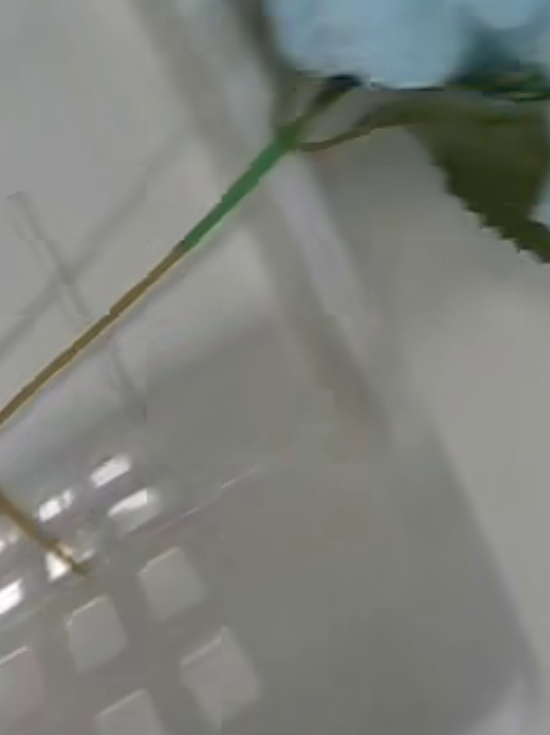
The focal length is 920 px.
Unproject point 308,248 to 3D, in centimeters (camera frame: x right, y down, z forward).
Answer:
(0.9, -3.2, 24.6)

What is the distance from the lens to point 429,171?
0.965 feet

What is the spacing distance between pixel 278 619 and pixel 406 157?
5.67 inches

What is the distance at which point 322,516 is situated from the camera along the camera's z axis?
0.861 feet

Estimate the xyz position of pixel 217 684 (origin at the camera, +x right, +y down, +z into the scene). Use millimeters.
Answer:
(-14, 76, 233)

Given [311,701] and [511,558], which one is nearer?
[311,701]

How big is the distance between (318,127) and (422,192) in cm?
4.3

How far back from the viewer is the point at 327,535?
0.256 meters

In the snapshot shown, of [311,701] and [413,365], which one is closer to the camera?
[311,701]

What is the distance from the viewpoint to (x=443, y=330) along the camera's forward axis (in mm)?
314

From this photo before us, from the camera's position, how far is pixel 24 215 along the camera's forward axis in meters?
0.242

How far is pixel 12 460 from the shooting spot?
26.2 centimetres

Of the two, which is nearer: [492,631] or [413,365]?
[492,631]

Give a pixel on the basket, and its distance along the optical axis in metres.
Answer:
(94,474), 0.273 metres

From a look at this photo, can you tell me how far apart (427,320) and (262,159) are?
10.1cm

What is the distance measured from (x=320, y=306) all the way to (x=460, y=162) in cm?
7.8

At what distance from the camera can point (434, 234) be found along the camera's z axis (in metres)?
0.302

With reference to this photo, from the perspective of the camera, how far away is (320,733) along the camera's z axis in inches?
8.36
